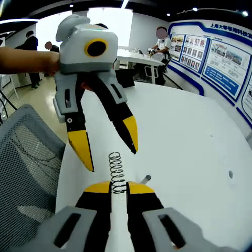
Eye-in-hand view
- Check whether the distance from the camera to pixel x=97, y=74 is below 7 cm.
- No.
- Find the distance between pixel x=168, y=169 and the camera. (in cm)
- About 27.3 cm.
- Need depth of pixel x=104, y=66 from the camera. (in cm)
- About 14.0 cm.
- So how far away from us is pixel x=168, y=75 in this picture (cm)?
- About 367.0 cm.
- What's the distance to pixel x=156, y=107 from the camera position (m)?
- About 0.494 m.
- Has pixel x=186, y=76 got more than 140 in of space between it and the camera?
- No.
